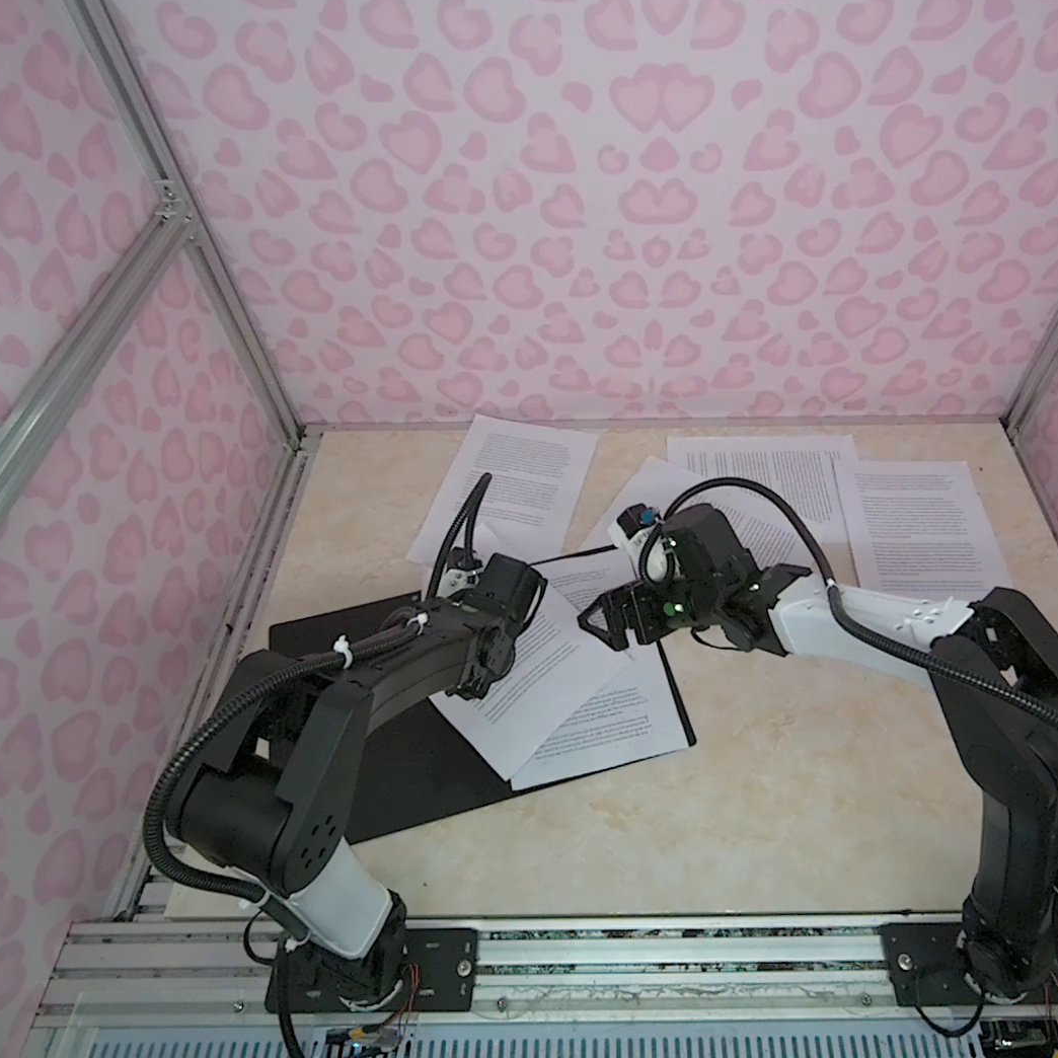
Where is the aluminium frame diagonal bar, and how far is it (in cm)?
(20, 453), 67.6 cm
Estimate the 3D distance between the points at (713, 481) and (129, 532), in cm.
67.8
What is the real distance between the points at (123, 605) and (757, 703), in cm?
75.7
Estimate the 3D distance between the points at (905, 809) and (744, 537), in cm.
40.0
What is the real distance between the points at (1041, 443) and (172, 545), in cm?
128.7
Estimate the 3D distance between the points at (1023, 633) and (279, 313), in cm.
102.3
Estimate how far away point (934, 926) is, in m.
0.767
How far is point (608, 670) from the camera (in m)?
0.929
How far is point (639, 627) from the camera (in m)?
0.816
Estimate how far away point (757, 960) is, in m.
0.760
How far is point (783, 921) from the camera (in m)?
0.786
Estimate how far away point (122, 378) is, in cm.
87.3
